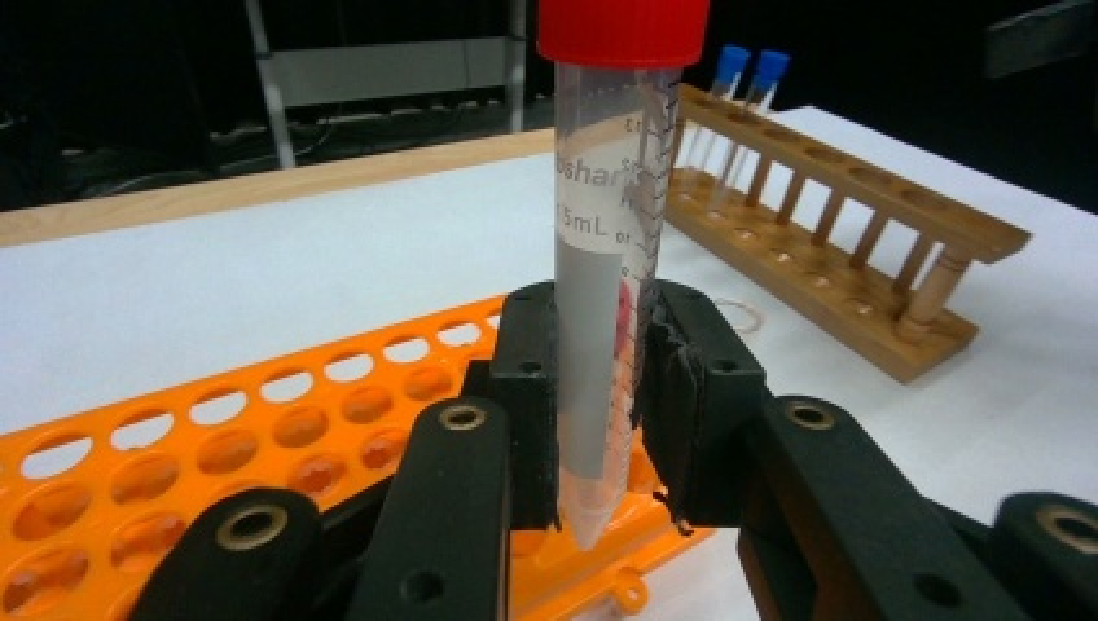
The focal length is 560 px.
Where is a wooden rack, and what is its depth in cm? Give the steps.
Pixel: (886, 316)
Edge pixels: (793, 305), (857, 158)
Size in pixels = sqrt((857 - 793)^2 + (305 - 158)^2) = 160 px
Real size: about 9.0 cm
Distance from the camera = focal length * real size / size in pixels = 560 * 9.0 / 160 = 31.5 cm
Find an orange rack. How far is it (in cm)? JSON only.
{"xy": [296, 423], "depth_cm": 19.2}
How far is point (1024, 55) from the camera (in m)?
0.273
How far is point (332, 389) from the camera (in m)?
0.201
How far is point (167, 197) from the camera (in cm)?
43.4
